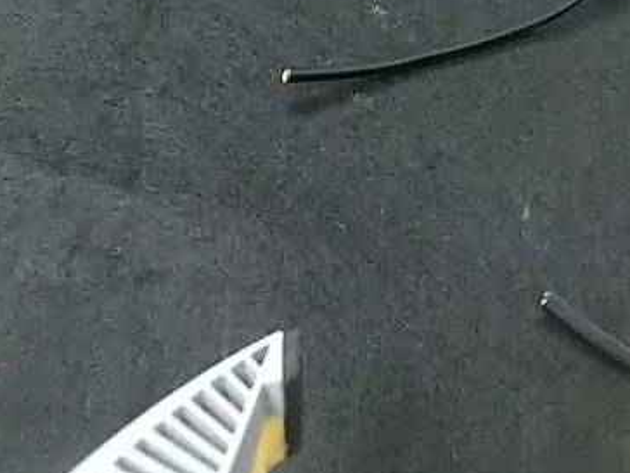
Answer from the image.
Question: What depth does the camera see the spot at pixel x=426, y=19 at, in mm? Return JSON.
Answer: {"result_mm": 260}

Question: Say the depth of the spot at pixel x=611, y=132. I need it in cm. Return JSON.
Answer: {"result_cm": 24.7}

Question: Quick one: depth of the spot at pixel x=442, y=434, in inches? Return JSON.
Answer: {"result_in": 7.5}

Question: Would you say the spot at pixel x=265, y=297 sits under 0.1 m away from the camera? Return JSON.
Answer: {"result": false}

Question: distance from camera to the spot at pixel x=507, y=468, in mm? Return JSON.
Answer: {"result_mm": 188}

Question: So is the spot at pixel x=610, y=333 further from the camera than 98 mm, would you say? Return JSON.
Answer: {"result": true}

